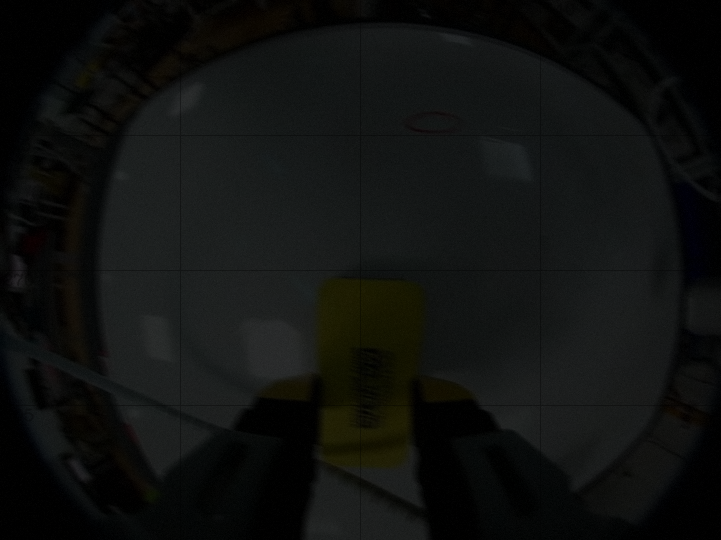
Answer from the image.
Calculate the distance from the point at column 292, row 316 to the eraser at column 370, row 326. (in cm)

5.5

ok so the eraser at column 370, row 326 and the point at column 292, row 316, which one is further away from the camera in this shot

point at column 292, row 316

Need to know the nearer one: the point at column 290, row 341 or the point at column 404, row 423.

point at column 404, row 423

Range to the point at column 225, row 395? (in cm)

13.5

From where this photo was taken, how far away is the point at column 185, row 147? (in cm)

14.2

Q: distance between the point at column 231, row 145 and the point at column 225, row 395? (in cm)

18.7

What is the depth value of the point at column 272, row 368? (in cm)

13.4

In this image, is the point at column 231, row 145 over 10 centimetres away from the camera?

Yes

